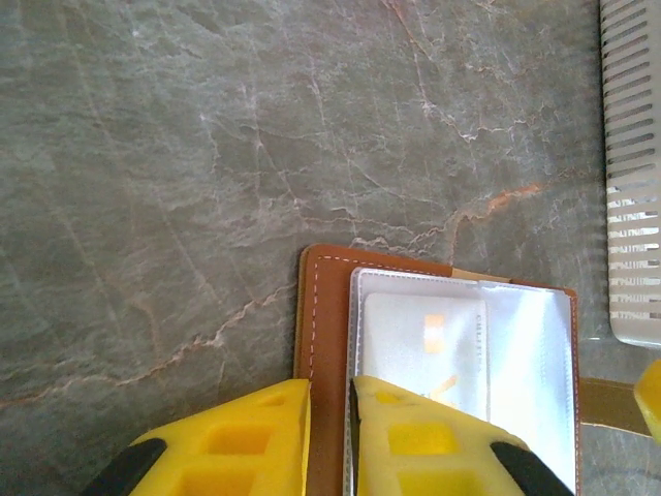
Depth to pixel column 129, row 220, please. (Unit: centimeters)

8.0cm.

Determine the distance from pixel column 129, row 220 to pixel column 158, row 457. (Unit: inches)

1.7in.

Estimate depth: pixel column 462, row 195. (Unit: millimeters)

154mm.

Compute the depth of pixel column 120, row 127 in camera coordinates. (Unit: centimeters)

8.0cm.

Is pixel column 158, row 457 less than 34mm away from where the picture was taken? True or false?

False.

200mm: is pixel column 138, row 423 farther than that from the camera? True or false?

False.

